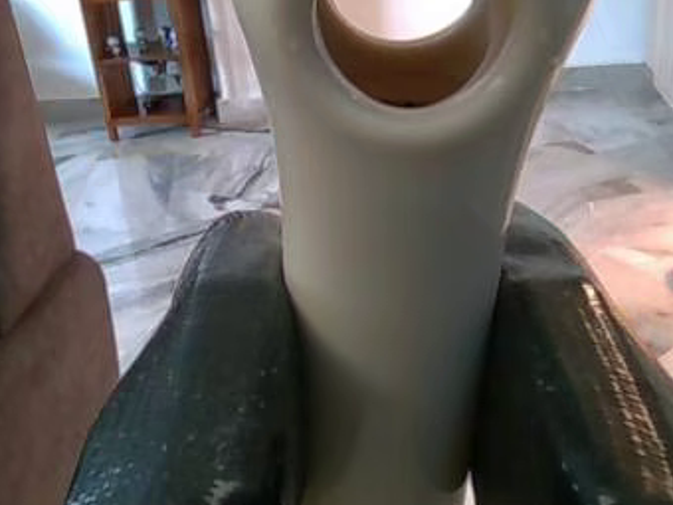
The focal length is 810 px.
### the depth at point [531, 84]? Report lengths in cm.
6.2 centimeters.

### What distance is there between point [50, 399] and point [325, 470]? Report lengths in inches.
36.7 inches.

